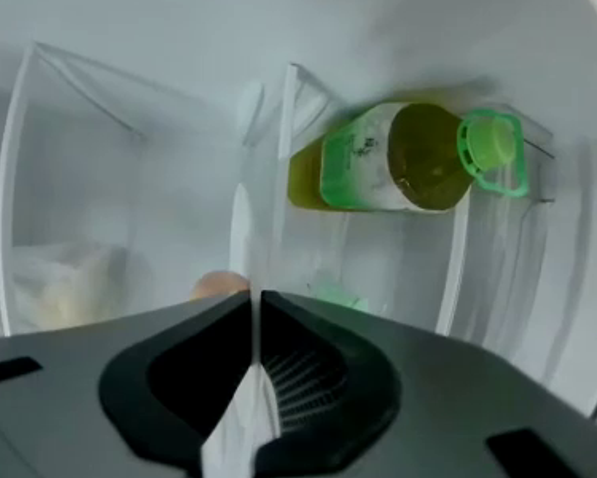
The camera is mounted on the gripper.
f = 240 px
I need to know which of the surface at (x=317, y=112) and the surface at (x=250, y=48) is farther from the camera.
The surface at (x=317, y=112).
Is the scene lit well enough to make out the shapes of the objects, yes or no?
Yes
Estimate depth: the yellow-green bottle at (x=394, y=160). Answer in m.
0.158 m.
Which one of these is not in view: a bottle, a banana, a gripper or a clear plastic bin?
Banana
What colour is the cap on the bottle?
Light green
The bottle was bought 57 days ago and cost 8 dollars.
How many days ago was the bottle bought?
The bottle was bought 57 days ago.
